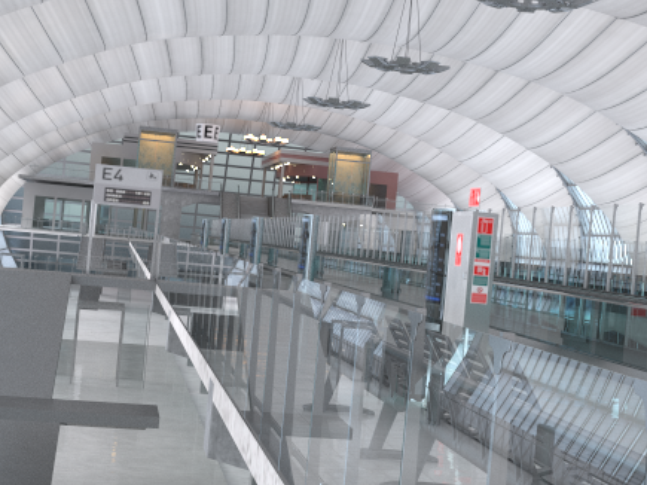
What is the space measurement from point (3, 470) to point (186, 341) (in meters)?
12.4

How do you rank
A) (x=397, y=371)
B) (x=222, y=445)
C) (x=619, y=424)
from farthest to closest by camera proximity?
(x=222, y=445), (x=397, y=371), (x=619, y=424)

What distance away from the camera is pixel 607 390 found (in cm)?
254

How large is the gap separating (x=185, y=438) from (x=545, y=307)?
2396cm

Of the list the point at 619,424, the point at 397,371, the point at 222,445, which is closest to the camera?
the point at 619,424

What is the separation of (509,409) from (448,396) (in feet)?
1.91

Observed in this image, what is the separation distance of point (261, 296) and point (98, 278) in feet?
71.9

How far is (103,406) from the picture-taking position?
24.2 metres

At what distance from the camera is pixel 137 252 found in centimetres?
5887

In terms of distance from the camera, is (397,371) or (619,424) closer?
(619,424)

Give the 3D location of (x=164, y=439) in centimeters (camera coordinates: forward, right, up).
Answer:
(3927, -467, -581)

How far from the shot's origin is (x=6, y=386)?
81.7 feet

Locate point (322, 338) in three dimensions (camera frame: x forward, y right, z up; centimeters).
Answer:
(605, 0, -44)

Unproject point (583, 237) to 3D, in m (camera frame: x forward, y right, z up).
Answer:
(20.64, 4.11, 0.08)

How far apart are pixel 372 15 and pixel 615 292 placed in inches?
1864

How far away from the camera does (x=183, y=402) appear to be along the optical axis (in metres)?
48.1

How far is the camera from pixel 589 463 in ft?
8.53

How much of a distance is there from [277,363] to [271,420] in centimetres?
33

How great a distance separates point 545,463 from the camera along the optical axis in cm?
286

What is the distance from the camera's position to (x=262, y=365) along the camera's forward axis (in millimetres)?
8261

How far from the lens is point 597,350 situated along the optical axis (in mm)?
15487

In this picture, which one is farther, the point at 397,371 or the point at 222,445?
the point at 222,445
